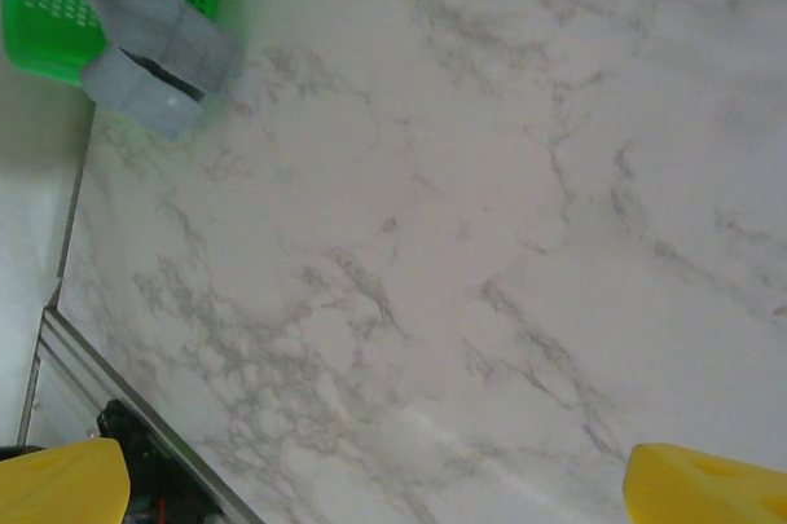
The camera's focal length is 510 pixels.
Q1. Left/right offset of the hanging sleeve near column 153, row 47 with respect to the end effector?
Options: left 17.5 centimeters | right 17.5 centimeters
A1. left 17.5 centimeters

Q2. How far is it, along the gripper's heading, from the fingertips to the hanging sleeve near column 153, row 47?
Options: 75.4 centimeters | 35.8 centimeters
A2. 35.8 centimeters

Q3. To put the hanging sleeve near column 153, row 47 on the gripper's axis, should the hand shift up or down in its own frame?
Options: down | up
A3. up

